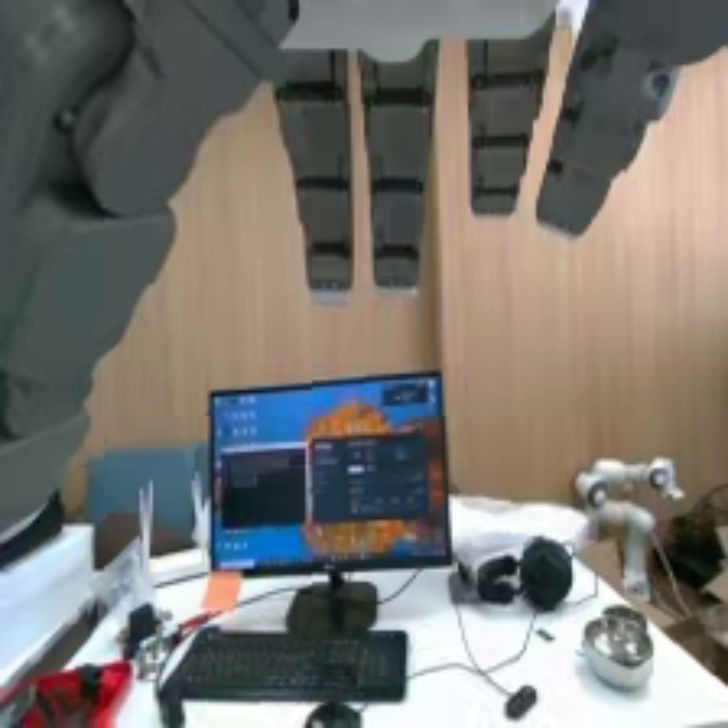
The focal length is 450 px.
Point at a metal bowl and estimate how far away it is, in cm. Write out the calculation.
Location: (619, 654)
Edge pixels: (586, 651), (651, 651)
Span in pixels = 651 − 586 = 65 px
Actual span ≈ 10.4 cm
Depth = focal length × actual span / span in pixels = 450 × 10.4 / 65 = 72.0 cm
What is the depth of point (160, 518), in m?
2.397
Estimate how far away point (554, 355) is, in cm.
261.5
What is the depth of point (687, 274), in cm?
283.9
